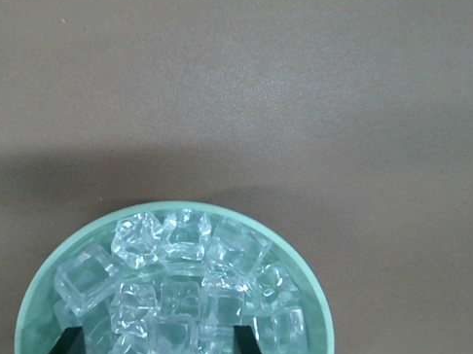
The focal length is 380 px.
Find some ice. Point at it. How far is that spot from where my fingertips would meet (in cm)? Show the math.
Where the fingertips would meet: pixel (158, 342), depth ≈ 16.4 cm
Ice: pixel (138, 232), depth ≈ 16.0 cm
Forward = object depth - fingertip depth = 16.0 - 16.4 = -0.4 cm
Right of the fingertips ≈ -0.8 cm
Down from the fingertips ≈ -4.8 cm
Straight-line distance = √(forward² + right² + down²) = √((-0.4)² + (-0.8)² + (-4.8)²) = 4.9 cm
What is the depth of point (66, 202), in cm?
19.9
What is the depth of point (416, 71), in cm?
19.0
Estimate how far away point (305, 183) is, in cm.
19.9
